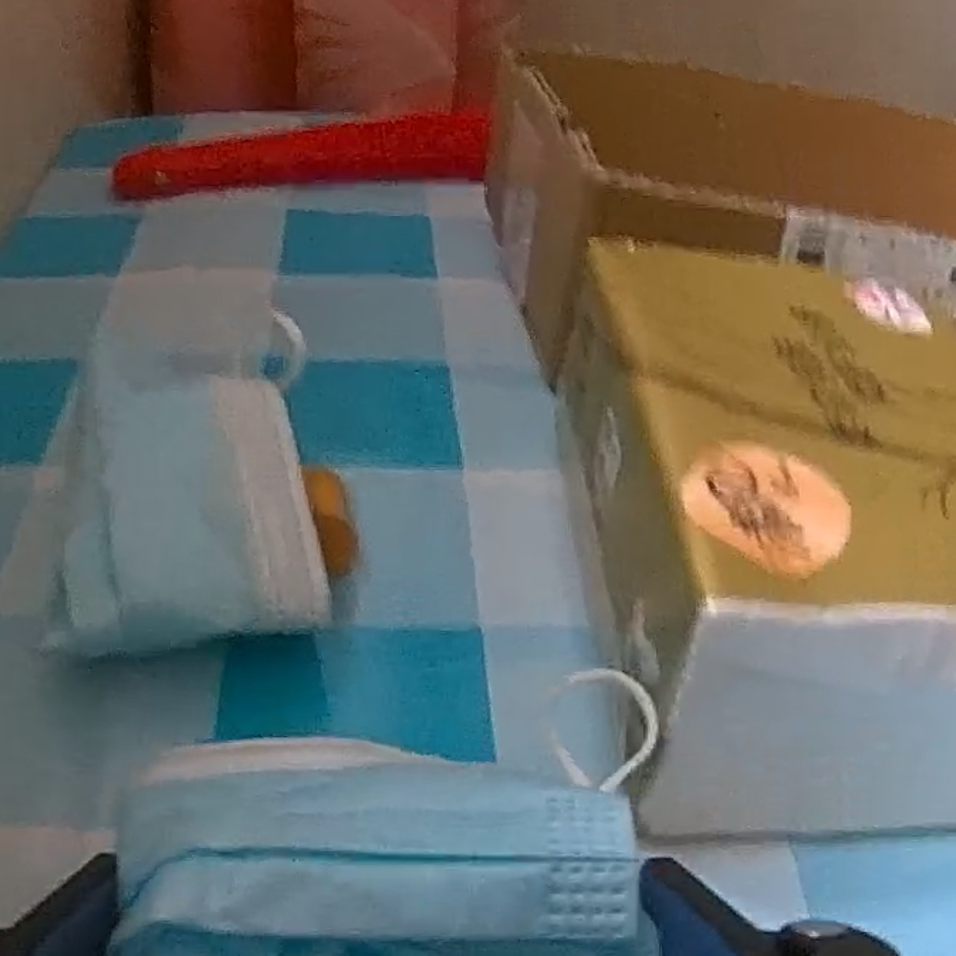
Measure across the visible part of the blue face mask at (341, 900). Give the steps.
True span: about 6.3 cm
Edges: (124, 912), (636, 884)
Span in the image = sqrt((636 - 124)^2 + (912 - 884)^2) = 513 px
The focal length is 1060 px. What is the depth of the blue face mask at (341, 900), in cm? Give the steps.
Depth = focal length * true span / span in the image = 1060 * 6.3 / 513 = 13.0 cm
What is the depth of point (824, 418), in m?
0.185
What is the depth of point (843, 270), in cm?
26.2
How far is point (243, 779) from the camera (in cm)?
13.5
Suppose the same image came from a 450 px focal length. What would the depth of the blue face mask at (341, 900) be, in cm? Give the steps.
Depth = focal length * true span / span in the image = 450 * 6.3 / 513 = 5.5 cm
